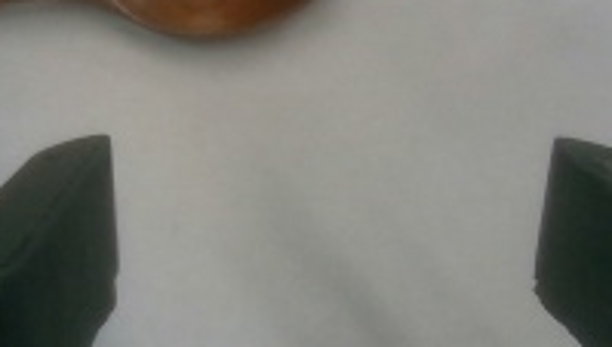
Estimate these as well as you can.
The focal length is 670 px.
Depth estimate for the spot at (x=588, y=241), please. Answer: 90 millimeters
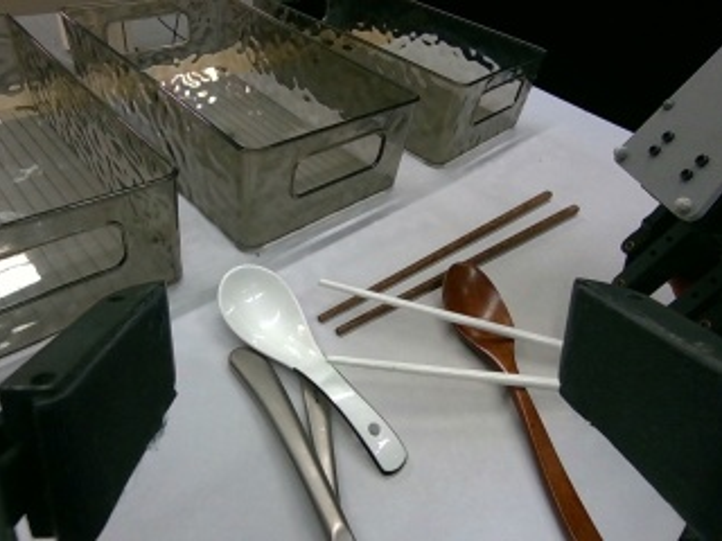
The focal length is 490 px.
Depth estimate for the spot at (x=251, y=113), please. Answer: 449 millimeters
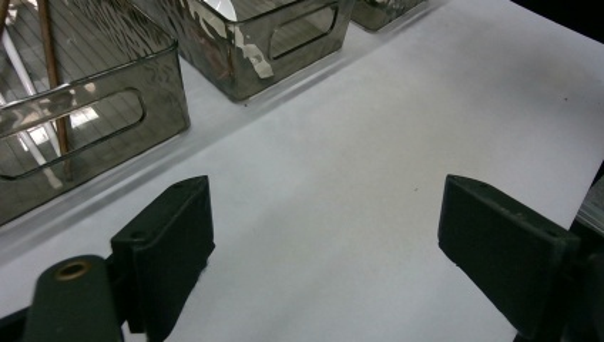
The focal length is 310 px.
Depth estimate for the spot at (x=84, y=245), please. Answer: 190 millimeters
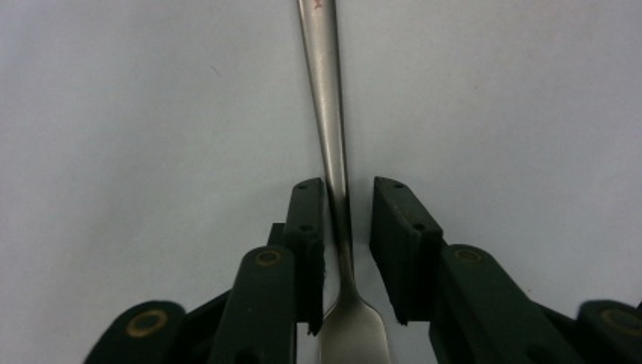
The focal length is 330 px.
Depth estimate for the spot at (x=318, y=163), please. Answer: 109 millimeters
